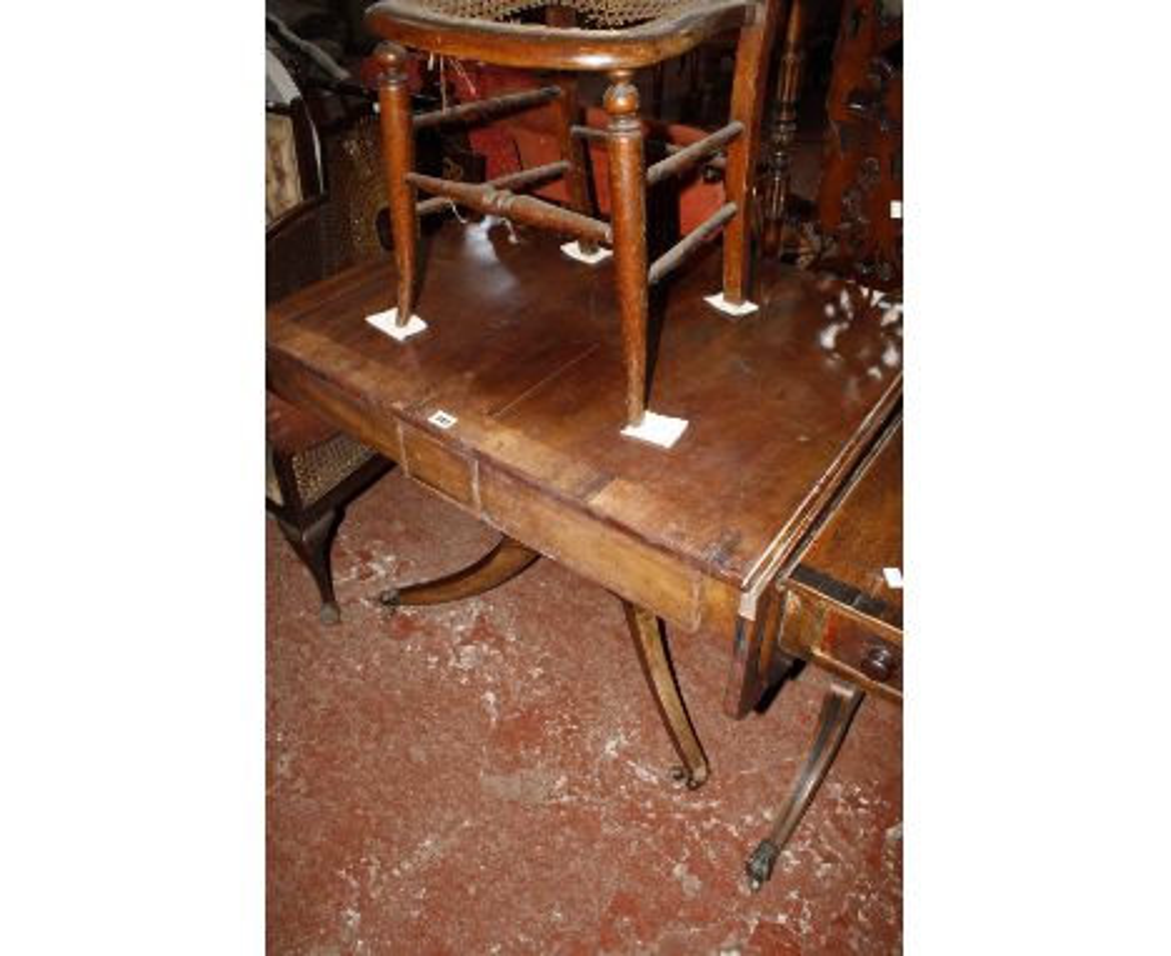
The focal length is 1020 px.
the stool turned leg at <629, 231> observed depth: 4 feet
spatial distance the stool turned leg at <629, 231> to the caned chair at <291, 266>: 3 feet
the wooden sofa table top at <574, 406> camera distance: 4 feet
camera range to the caned chair at <291, 266>: 6 feet
depth to the point at <359, 559>: 6 feet
the point at <311, 324> vs the point at <729, 436> closest: the point at <729, 436>
